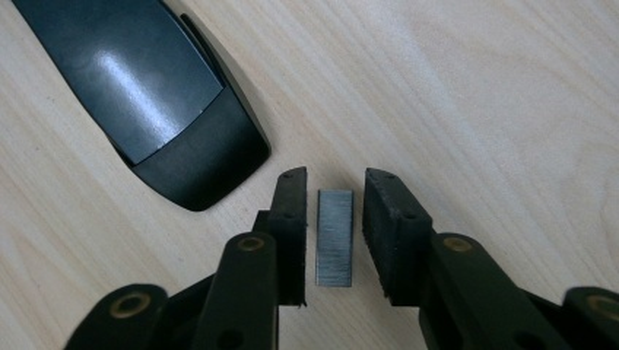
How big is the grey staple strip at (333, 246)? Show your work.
True span ≈ 2.8 cm
Endpoints: (333, 286), (335, 190)
Span in pixels = sqrt((335 - 333)^2 + (286 - 190)^2) = 96 px
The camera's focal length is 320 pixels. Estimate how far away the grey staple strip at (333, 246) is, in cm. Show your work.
Distance from the camera = focal length * true span / span in pixels = 320 * 2.8 / 96 = 9.3 cm
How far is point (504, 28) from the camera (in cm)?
11.3
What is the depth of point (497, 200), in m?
0.115
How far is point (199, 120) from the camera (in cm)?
10.9
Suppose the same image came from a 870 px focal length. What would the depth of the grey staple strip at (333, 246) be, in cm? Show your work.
Distance from the camera = focal length * true span / span in pixels = 870 * 2.8 / 96 = 25.4 cm
